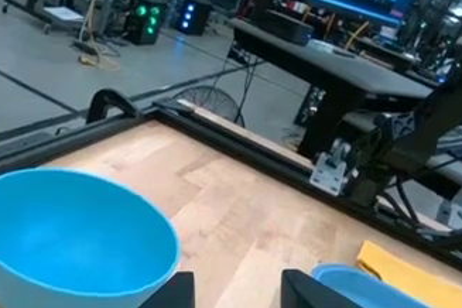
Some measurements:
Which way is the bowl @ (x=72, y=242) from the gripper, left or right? left
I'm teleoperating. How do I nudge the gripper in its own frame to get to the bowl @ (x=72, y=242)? 4.4 inches left, 4.2 inches down, 10.3 inches forward
